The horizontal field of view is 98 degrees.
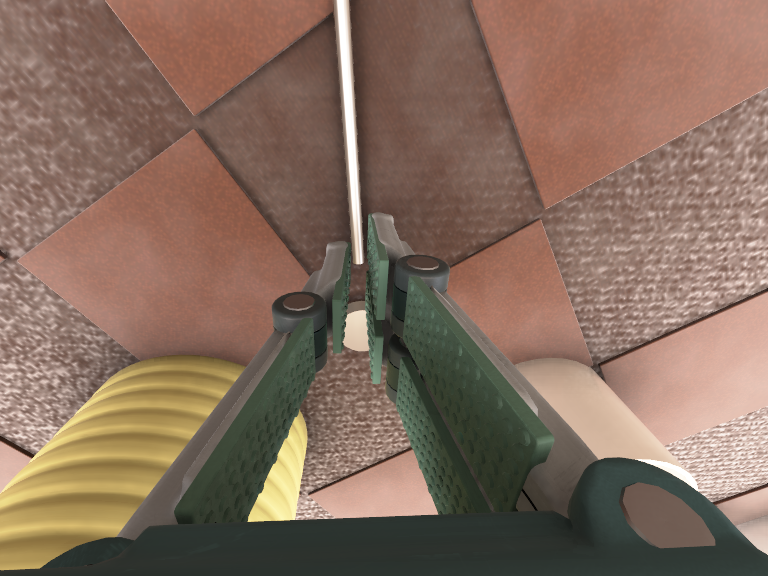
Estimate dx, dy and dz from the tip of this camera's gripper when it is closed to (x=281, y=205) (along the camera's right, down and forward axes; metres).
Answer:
(-0.050, -0.046, 0.029)

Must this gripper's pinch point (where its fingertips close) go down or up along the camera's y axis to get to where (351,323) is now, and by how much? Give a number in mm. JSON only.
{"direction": "down", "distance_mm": 29}

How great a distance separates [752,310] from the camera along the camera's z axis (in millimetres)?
262

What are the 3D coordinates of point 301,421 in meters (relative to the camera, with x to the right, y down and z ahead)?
(-0.068, 0.110, 0.274)

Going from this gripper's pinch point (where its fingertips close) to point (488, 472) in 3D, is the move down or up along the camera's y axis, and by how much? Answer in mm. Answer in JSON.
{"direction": "down", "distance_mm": 44}

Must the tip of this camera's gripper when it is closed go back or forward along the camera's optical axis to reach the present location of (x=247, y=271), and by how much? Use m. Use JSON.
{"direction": "forward", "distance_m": 0.044}

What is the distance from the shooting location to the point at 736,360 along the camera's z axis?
11.28 inches

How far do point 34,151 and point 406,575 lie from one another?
0.872ft

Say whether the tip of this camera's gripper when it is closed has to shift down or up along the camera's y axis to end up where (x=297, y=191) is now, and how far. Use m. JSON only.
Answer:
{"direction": "up", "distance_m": 0.054}

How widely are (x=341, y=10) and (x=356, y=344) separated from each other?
191 millimetres

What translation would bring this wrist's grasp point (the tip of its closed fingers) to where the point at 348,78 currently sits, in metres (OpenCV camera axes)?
(-0.005, -0.101, -0.008)

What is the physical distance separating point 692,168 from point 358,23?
0.727ft

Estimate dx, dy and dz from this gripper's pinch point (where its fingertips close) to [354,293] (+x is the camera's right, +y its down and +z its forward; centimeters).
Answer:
(-0.8, 0.8, 6.1)

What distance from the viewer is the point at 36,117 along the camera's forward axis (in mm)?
175

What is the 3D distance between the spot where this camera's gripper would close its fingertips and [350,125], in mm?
83

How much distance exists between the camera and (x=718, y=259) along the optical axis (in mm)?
244

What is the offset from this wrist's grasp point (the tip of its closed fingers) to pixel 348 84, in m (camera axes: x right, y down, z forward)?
(-0.005, -0.099, -0.006)

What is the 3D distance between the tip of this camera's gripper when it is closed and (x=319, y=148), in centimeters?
8.1

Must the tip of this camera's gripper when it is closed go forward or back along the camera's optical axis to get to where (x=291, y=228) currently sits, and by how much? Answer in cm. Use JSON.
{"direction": "forward", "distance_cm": 3.6}

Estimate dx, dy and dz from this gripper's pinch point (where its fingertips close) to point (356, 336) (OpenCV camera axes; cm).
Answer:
(-0.6, 3.9, 6.3)
